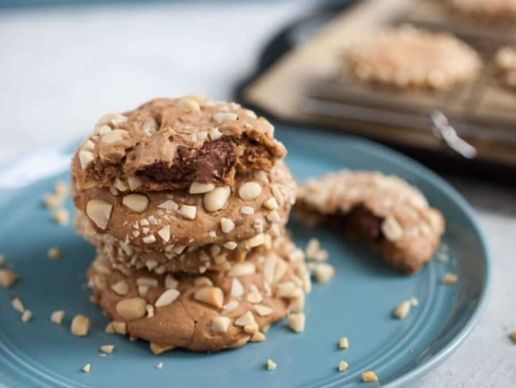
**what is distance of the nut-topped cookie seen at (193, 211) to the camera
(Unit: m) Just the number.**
0.344

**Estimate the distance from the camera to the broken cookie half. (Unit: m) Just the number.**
0.417

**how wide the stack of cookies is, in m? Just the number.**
0.076

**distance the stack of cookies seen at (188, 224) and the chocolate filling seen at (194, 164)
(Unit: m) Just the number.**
0.020

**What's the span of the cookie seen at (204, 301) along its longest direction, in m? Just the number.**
0.072

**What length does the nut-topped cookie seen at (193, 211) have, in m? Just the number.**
0.068

